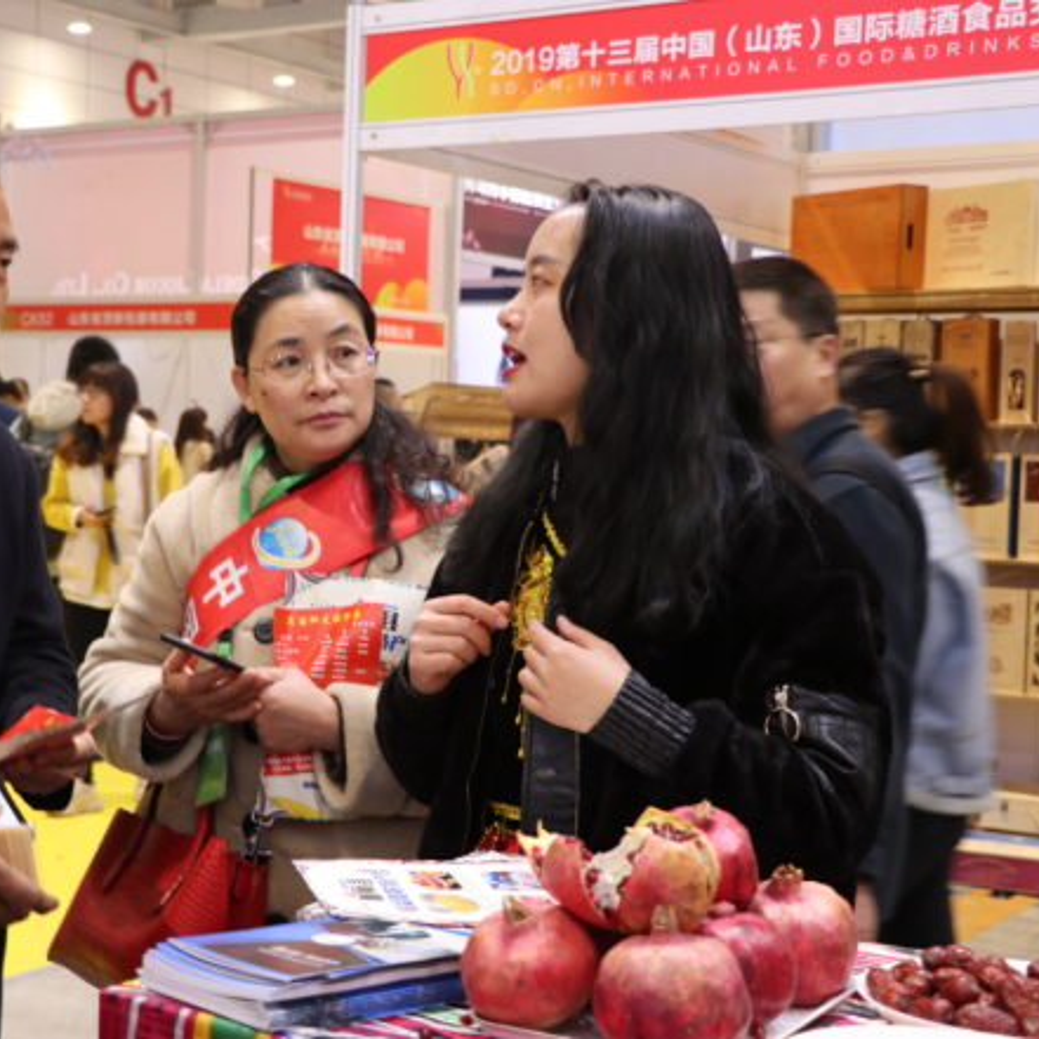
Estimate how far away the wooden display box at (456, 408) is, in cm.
360.5
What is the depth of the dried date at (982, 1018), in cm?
115.7
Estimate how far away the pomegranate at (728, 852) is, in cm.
118.2
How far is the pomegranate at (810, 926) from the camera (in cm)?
120.5
